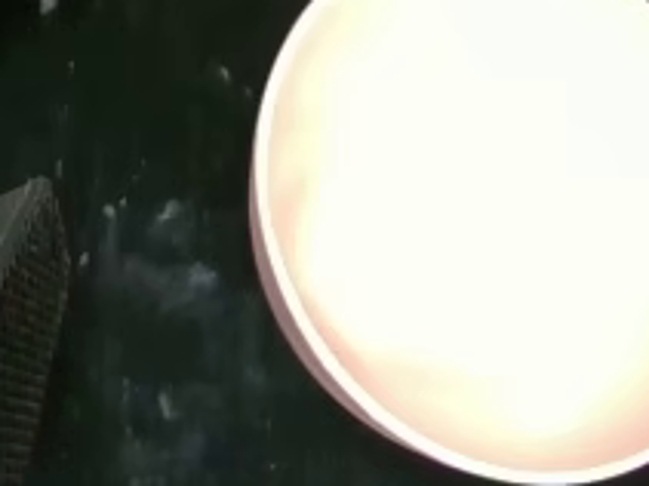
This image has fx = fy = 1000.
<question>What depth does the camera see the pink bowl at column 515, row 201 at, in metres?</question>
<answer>Around 0.319 m.</answer>
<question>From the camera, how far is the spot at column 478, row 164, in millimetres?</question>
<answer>Around 318 mm.</answer>
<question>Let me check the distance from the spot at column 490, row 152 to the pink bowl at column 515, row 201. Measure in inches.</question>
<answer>Around 0.7 in.</answer>
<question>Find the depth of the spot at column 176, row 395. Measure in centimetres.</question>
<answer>Around 28.5 cm.</answer>
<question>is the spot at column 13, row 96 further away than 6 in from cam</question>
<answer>Yes.</answer>
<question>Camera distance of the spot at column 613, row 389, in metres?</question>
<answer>Around 0.287 m.</answer>
